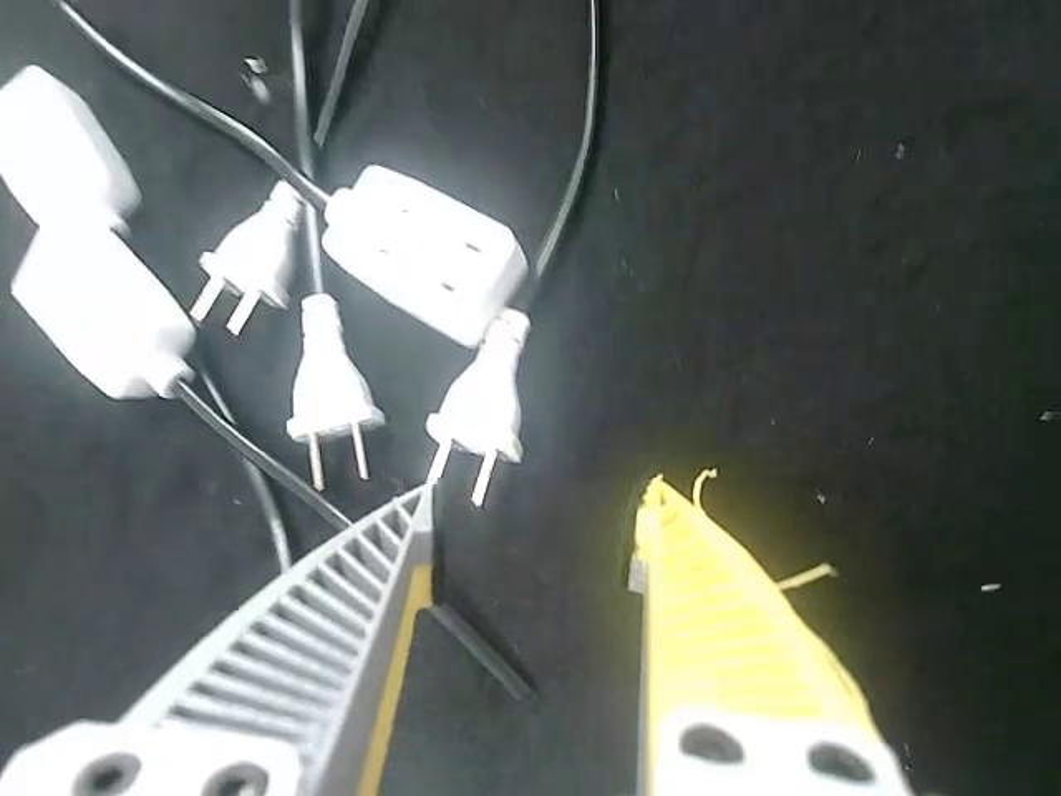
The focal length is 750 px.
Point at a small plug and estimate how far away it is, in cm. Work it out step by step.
Position in the image: (334, 405)
Edge pixels: (291, 407), (362, 377)
Apparent size = sqrt((362 - 291)**2 + (407 - 377)**2) = 77 px
Real size ~ 2.0 cm
Depth = focal length * real size / apparent size = 750 * 2.0 / 77 = 19.5 cm
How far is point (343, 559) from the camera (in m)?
0.105
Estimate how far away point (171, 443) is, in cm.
22.4
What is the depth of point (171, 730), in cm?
7.4
